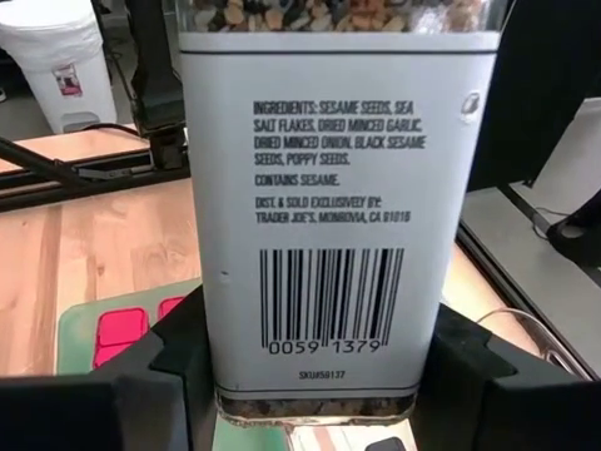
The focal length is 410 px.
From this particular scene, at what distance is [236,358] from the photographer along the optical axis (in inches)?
2.50

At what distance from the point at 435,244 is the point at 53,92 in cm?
230.1

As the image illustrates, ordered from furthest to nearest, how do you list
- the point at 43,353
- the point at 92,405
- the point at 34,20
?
the point at 34,20 > the point at 43,353 > the point at 92,405

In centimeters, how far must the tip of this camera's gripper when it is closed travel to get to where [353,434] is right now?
35.4

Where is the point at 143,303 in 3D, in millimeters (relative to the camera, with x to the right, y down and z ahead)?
(-164, 82, 411)

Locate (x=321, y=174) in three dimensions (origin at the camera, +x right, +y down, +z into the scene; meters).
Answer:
(0.003, -0.008, 0.061)

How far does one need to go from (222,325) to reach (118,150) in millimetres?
718

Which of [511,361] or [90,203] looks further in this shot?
[90,203]

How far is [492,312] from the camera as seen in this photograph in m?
0.515

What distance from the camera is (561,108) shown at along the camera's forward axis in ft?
5.694

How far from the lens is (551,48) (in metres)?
1.477

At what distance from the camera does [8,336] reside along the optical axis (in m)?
0.443

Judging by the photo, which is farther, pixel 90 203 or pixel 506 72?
pixel 506 72

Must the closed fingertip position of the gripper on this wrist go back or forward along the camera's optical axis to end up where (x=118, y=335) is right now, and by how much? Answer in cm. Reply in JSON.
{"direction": "forward", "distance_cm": 26.2}

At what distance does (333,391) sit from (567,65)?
6.184ft

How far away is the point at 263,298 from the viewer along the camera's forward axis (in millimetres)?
68

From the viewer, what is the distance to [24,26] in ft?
5.917

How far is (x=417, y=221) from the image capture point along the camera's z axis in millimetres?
65

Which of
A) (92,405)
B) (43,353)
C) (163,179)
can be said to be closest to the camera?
(92,405)

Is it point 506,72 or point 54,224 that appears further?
point 506,72

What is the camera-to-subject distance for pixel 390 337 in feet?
0.244

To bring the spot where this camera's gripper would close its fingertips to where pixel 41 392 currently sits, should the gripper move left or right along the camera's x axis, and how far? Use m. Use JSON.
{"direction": "left", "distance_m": 0.026}

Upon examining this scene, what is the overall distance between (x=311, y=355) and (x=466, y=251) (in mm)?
558

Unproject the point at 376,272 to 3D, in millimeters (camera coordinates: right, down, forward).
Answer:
(12, 8, 67)

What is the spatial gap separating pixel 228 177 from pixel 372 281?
0.029m

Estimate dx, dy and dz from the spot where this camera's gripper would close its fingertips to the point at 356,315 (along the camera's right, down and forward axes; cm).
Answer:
(0.7, -0.4, -3.9)
